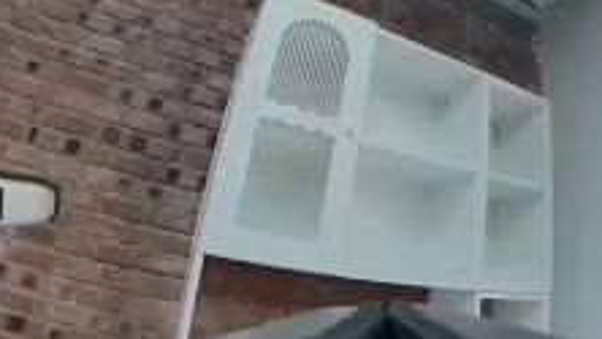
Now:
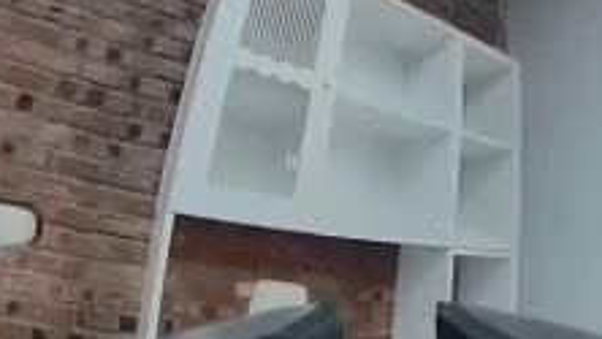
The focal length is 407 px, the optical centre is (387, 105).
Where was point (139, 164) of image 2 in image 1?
[177, 206]
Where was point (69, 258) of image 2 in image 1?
[109, 292]
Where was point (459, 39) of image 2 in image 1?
[486, 81]
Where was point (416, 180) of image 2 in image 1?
[446, 222]
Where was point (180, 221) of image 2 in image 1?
[210, 262]
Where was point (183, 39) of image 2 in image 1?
[219, 89]
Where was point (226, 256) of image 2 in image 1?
[257, 295]
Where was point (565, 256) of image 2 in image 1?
out of view
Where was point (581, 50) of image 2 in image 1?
out of view
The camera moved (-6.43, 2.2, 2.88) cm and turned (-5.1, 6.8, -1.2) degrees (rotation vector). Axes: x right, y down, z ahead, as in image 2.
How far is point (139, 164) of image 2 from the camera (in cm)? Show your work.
Match in image 1: (177, 206)
Lens distortion: too large to triangulate
Depth ≈ 93.8 cm
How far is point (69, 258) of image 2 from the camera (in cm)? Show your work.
Match in image 1: (109, 292)
Lens distortion: too large to triangulate
Depth ≈ 79.5 cm
